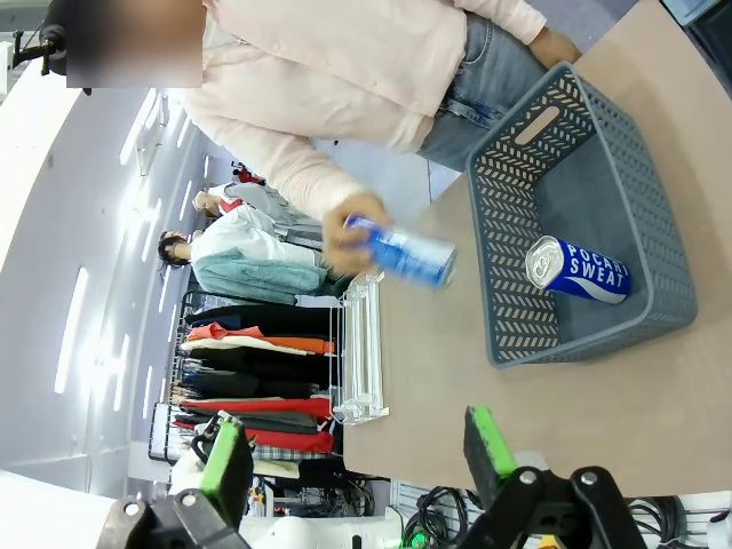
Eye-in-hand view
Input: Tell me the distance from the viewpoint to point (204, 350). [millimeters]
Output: 1624 mm.
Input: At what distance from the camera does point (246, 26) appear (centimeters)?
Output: 54.6 cm.
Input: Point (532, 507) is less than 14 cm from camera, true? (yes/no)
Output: Yes.
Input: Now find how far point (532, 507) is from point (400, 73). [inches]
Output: 26.7 in.
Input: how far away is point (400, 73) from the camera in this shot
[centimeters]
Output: 63.3 cm.
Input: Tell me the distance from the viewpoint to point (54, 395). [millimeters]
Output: 2369 mm.
